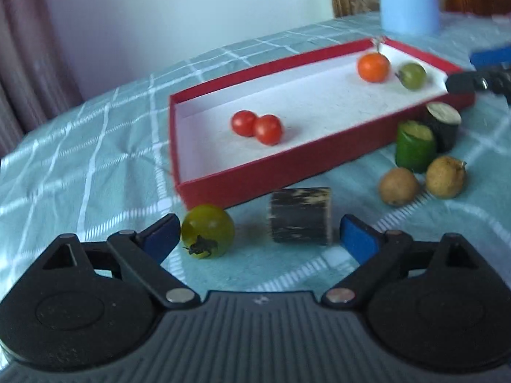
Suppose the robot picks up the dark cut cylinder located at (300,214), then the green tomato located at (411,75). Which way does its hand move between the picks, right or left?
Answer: right
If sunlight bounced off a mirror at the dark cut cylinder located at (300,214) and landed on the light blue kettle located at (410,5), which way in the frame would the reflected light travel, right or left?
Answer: right
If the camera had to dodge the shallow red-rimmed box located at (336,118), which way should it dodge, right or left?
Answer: left
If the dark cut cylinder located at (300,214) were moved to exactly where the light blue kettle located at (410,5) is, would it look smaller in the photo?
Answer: yes
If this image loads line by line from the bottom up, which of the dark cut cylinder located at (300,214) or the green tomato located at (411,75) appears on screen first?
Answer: the dark cut cylinder
